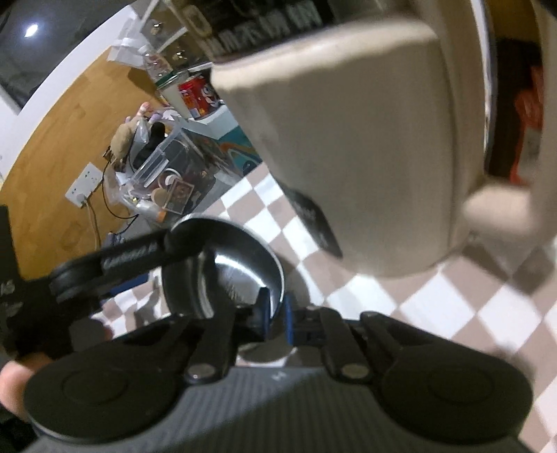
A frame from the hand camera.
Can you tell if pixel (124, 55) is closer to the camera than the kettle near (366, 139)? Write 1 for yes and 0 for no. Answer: 0
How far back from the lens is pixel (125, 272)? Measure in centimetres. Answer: 13.4
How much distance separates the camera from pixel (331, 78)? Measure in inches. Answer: 2.7
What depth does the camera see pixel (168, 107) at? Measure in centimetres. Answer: 66.2
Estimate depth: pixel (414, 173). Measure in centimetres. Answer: 9.7
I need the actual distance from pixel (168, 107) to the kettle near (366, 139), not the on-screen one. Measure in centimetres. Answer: 76.6
